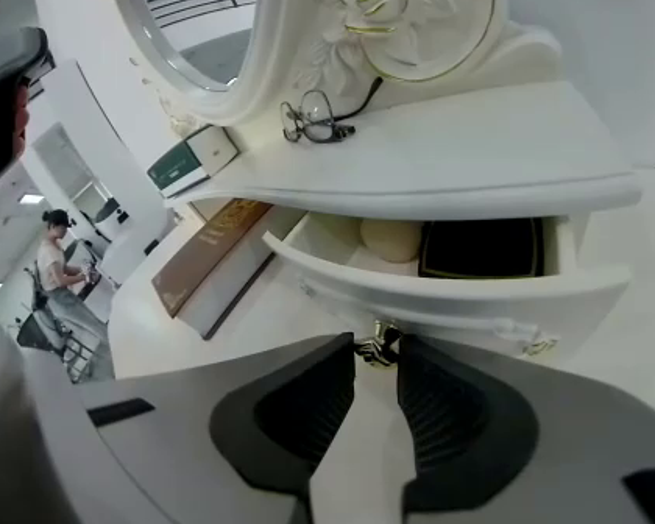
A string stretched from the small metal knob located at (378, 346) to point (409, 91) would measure 19 cm.
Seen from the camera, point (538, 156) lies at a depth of 6 cm.
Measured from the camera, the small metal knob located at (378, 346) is 11 cm away.
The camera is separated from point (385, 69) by 15 cm.
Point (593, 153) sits 4 cm from the camera.
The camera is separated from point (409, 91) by 16 cm.
